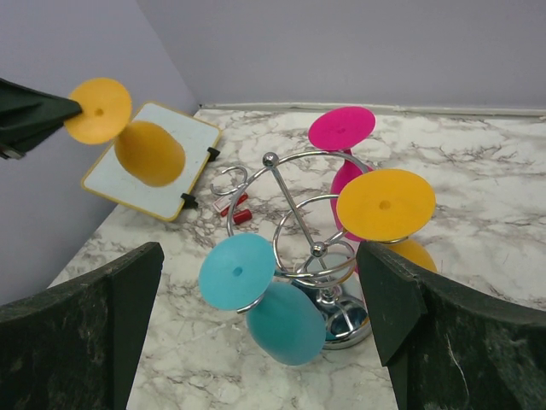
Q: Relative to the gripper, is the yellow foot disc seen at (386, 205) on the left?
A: Nope
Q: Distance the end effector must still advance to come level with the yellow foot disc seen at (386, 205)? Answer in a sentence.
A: In the gripper's forward direction, the gap from the tips to the yellow foot disc seen at (386, 205) measures 8.8 centimetres.
